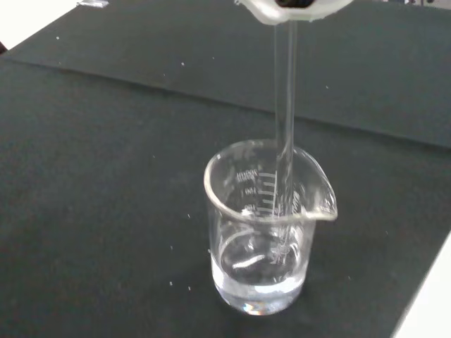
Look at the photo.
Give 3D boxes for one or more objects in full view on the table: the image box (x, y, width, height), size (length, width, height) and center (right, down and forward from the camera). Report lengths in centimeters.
clear glass beaker: [204, 140, 134, 175], [6.7, 6.5, 9.5], [2.3, 4.0, 27.1] cm

